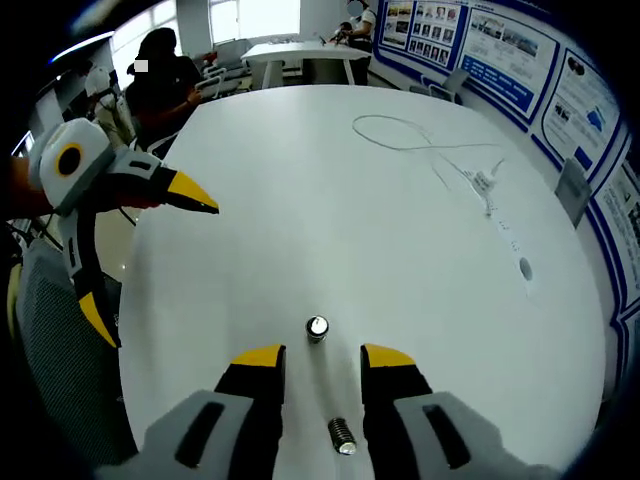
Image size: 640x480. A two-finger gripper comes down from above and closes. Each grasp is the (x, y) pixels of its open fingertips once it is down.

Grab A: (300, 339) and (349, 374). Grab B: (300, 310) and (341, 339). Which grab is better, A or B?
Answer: B

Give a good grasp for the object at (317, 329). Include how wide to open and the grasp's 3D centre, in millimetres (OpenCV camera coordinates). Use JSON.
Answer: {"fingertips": [[294, 325], [339, 333]], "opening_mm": 40, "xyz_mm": [-6, 73, 175]}

